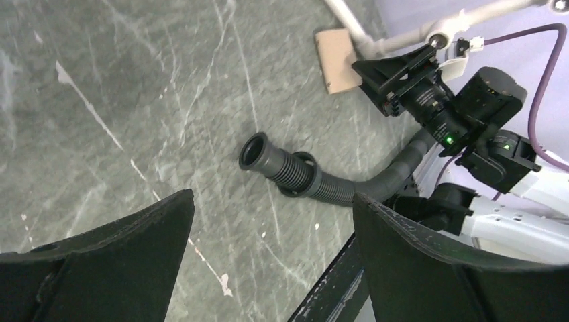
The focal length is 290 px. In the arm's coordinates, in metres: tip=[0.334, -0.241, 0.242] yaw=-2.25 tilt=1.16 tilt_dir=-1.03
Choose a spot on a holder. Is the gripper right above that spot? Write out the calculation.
Holder: at (337, 58)
Going straight down, the gripper lands at: (155, 200)
Error right in the image ≈ 0.282 m
Error up in the image ≈ 0.257 m
Image right, in the arm's axes = (cos(yaw), sin(yaw)) = (cos(-2.25), sin(-2.25)) = (-0.628, -0.778)
Image up, in the arm's axes = (-sin(yaw), cos(yaw)) = (0.778, -0.628)
Move = error right * image right + error up * image up = 0.282 * (-0.628, -0.778) + 0.257 * (0.778, -0.628) = (0.023, -0.381) m
Goal = tip + move = (0.334, -0.241) + (0.023, -0.381) = (0.357, -0.622) m
Length of the move = sqrt(0.023^2 + (-0.381)^2) = 0.382 m
Lined up (within 0.02 m)? 0.382 >= 0.02, so no
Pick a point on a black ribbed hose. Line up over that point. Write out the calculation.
Black ribbed hose: at (295, 176)
Going straight down, the gripper lands at: (155, 200)
Error right in the image ≈ 0.165 m
Error up in the image ≈ 0.036 m
Image right, in the arm's axes = (cos(yaw), sin(yaw)) = (cos(-2.25), sin(-2.25)) = (-0.628, -0.778)
Image up, in the arm's axes = (-sin(yaw), cos(yaw)) = (0.778, -0.628)
Move = error right * image right + error up * image up = 0.165 * (-0.628, -0.778) + 0.036 * (0.778, -0.628) = (-0.076, -0.151) m
Goal = tip + move = (0.334, -0.241) + (-0.076, -0.151) = (0.258, -0.392) m
Length of the move = sqrt((-0.076)^2 + (-0.151)^2) = 0.169 m
Lined up before moving (within 0.02 m)? 0.169 >= 0.02, so no
